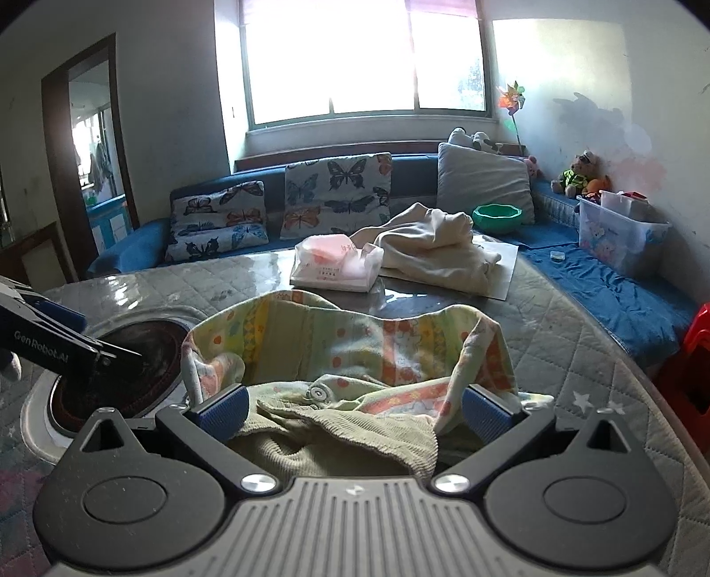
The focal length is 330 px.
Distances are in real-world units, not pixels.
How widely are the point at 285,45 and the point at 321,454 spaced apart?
298.0 cm

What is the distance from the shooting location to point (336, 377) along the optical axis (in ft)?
0.829

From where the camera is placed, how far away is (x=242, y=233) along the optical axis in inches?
66.22

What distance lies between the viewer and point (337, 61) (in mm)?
2158

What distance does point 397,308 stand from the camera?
15.85 inches

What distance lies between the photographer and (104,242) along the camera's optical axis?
2.632m

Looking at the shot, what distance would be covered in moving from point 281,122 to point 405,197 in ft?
4.407

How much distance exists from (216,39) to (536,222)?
228.0 cm

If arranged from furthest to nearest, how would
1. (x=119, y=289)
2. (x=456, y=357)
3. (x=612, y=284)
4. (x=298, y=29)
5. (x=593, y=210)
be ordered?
(x=298, y=29) > (x=593, y=210) > (x=612, y=284) > (x=119, y=289) > (x=456, y=357)

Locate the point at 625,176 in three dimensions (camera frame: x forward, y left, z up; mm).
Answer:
(1125, -1340, 648)

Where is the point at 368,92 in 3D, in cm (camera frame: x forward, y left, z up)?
(231.0, -11.4, 177.7)

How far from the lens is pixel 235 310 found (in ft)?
0.864

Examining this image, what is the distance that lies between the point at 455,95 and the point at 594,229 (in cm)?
189.1

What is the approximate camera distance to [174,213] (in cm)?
175.0

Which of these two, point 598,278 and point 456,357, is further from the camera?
point 598,278

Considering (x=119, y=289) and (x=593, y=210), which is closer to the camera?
(x=119, y=289)

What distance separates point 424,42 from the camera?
2.078m

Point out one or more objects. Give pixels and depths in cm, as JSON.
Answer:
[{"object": "quilted table", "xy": [573, 351], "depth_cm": 29.6}]
